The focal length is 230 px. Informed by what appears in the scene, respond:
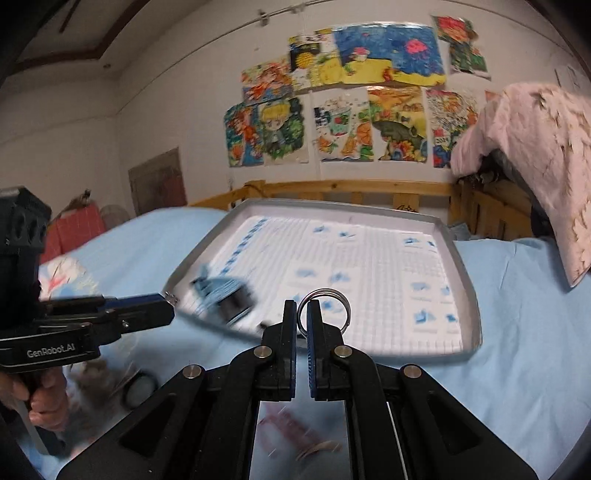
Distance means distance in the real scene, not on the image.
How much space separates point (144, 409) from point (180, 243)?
0.349 meters

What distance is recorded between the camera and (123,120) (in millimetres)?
1511

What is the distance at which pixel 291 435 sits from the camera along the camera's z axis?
0.127 m

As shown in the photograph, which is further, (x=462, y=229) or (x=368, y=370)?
(x=462, y=229)

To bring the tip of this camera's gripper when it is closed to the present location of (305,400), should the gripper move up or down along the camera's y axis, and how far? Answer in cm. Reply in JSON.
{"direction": "down", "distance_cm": 8.7}

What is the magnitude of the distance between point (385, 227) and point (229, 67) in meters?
1.334

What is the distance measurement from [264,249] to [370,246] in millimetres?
156

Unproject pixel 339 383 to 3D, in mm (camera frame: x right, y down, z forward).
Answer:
(14, 45, 66)

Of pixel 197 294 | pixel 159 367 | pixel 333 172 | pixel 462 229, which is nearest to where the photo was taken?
pixel 159 367

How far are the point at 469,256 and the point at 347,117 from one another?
88.9 cm

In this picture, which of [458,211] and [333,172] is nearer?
[458,211]

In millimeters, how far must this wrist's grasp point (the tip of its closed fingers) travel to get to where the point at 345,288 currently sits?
144

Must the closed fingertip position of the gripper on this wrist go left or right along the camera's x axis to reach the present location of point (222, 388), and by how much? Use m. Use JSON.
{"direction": "left", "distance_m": 0.024}

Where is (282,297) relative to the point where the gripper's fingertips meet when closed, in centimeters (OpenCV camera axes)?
(-1.9, 1.9, 13.2)

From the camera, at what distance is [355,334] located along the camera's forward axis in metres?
0.212

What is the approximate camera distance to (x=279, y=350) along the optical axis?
8.0 cm

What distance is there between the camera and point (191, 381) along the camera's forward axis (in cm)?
5.9

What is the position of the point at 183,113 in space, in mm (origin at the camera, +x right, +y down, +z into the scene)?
(-796, -943, 1229)

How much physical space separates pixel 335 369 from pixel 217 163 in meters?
1.435

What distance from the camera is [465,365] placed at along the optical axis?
0.485 ft

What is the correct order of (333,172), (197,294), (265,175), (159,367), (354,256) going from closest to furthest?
(159,367)
(197,294)
(354,256)
(333,172)
(265,175)

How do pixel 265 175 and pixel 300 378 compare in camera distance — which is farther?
pixel 265 175

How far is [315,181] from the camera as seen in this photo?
1.073 m

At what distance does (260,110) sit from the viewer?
104.2cm

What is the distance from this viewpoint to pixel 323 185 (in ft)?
3.453

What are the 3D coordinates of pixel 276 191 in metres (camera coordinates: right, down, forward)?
(-0.108, -0.301, 1.152)

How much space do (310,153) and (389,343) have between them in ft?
3.349
